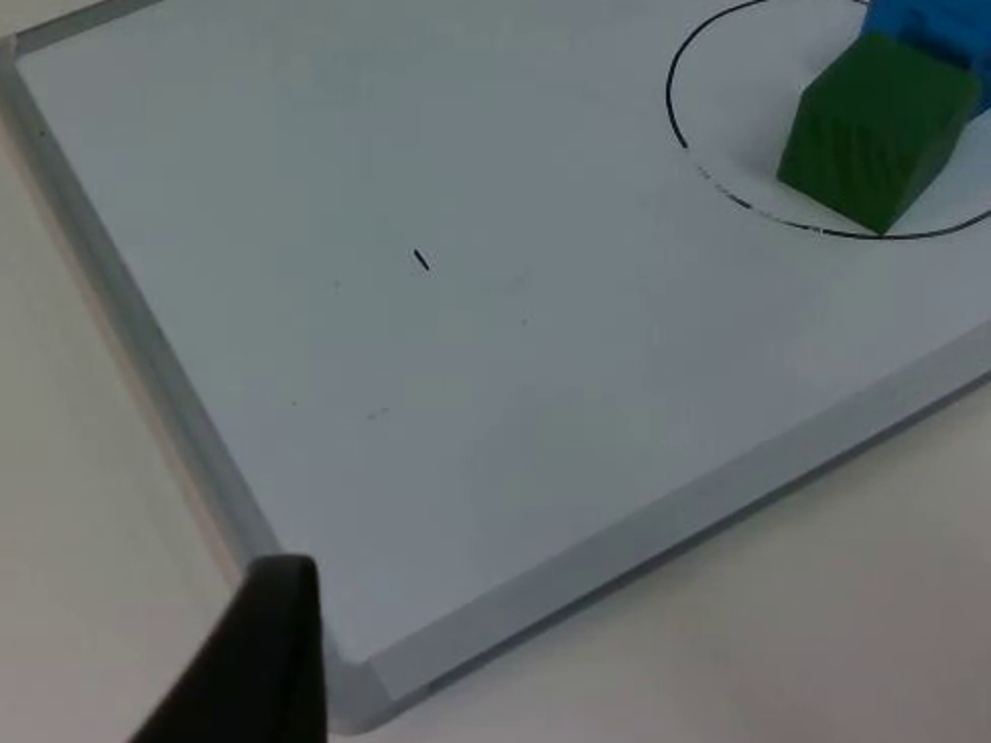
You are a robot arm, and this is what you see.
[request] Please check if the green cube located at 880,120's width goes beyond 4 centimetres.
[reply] yes
